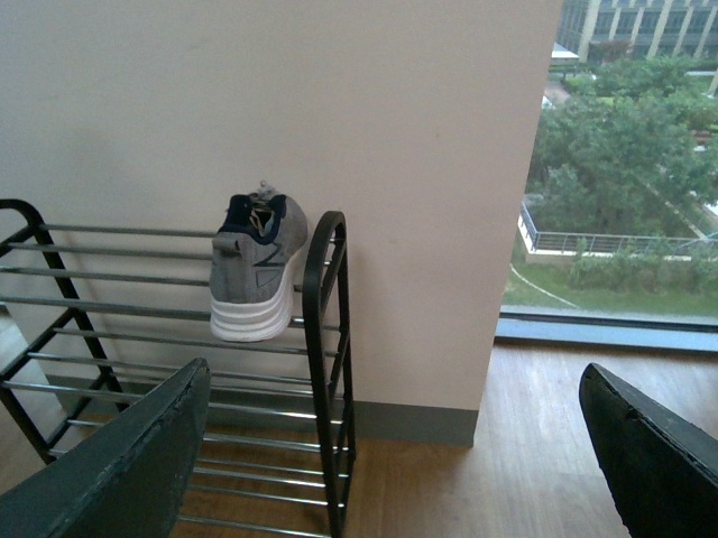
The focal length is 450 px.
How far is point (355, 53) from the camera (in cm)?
49.8
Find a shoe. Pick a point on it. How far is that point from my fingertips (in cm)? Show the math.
Where the fingertips would meet: pixel (394, 374), depth ~ 10.0 cm
Shoe: pixel (258, 243), depth ~ 46.9 cm
Forward = object depth - fingertip depth = 46.9 - 10.0 = 36.9 cm
Right of the fingertips ~ -11.4 cm
Down from the fingertips ~ -5.5 cm
Total distance = sqrt(forward**2 + right**2 + down**2) = sqrt(36.9**2 + (-11.4)**2 + (-5.5)**2) = 39.0 cm
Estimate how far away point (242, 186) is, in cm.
60.1
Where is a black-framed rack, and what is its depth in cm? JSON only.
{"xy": [110, 294], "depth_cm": 73.8}
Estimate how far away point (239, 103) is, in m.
0.541
